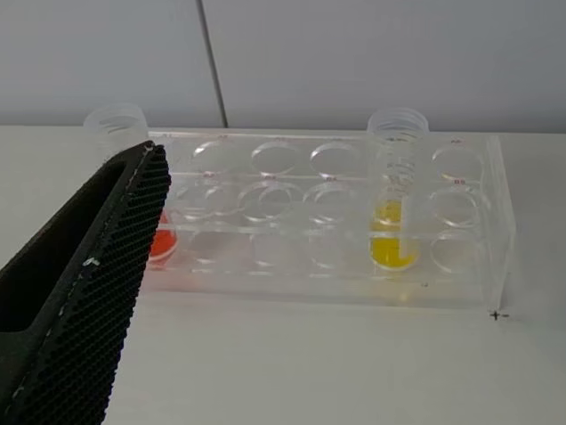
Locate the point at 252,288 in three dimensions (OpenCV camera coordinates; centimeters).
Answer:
(-1.8, 4.7, 37.2)

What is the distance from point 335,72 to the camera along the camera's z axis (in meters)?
0.456

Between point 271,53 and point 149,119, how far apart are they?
13.4cm

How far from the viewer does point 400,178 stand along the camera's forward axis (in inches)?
12.50

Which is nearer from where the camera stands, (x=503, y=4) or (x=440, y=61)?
(x=503, y=4)

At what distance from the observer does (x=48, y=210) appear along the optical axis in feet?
1.458

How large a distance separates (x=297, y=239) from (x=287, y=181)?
0.042m

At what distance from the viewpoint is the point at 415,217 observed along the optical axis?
0.315 meters

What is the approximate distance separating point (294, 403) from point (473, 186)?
15.4 cm

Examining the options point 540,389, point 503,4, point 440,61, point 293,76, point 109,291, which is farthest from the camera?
point 293,76

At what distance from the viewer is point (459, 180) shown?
12.74 inches

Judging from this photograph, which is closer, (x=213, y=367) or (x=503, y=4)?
(x=213, y=367)

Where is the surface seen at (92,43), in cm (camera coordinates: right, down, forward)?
(-15.0, -13.5, 46.9)

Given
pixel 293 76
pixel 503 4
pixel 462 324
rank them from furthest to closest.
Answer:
pixel 293 76
pixel 503 4
pixel 462 324

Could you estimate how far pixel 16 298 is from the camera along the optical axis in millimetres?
89

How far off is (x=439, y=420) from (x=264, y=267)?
13.8cm

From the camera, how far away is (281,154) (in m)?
0.356

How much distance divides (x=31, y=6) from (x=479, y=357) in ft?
1.333

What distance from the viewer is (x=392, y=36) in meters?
0.426

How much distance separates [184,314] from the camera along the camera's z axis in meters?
0.366

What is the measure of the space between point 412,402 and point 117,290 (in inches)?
9.66

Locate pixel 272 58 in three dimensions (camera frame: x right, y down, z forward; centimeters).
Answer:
(-0.7, -12.2, 45.5)

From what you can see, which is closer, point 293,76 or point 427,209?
point 427,209
